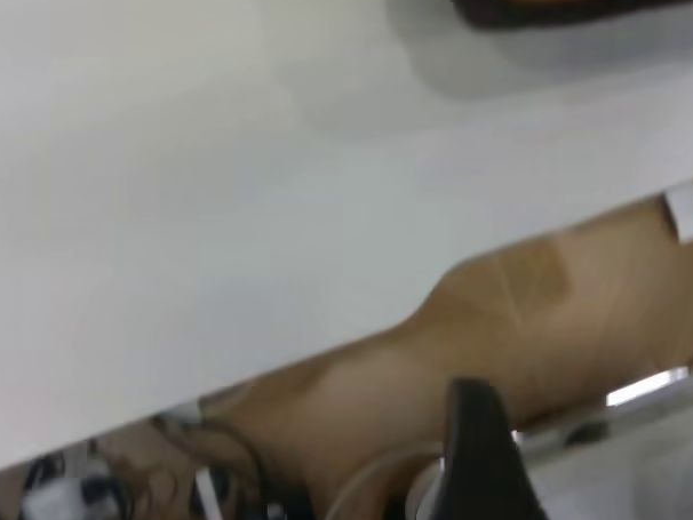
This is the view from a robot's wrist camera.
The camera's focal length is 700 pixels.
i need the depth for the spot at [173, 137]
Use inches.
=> 17.9 inches
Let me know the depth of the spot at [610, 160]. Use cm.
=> 47.1 centimeters
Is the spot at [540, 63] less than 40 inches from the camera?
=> Yes
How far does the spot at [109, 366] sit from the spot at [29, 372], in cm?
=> 4.7 centimeters
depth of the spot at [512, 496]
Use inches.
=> 3.5 inches
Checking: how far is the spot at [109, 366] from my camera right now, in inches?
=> 16.9 inches
